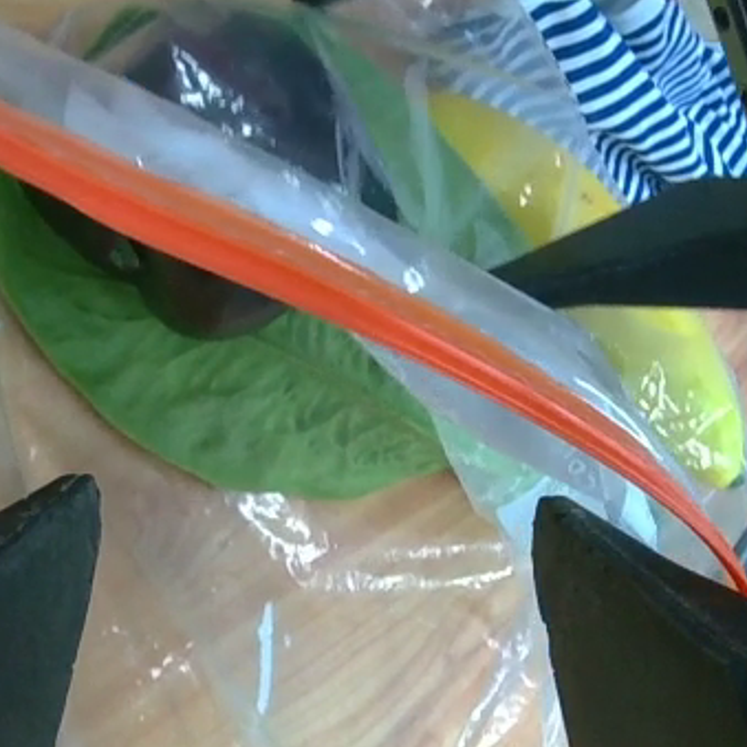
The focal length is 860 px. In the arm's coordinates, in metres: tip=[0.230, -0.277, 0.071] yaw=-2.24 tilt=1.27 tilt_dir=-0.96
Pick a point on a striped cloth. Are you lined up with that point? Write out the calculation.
Striped cloth: at (653, 91)
Going straight down, the gripper lands at: (122, 536)
Offset right in the picture ≈ 0.193 m
Offset up in the picture ≈ 0.194 m
Picture right, in the arm's axes = (cos(yaw), sin(yaw)) = (cos(-2.24), sin(-2.24)) = (-0.620, -0.784)
Picture up, in the arm's axes = (-sin(yaw), cos(yaw)) = (0.784, -0.620)
Move = offset right * picture right + offset up * picture up = 0.193 * (-0.620, -0.784) + 0.194 * (0.784, -0.620) = (0.032, -0.272) m
Goal = tip + move = (0.230, -0.277) + (0.032, -0.272) = (0.262, -0.549) m
Length of the move = sqrt(0.032^2 + (-0.272)^2) = 0.274 m
Lined up (within 0.02 m)? 0.274 >= 0.02, so no
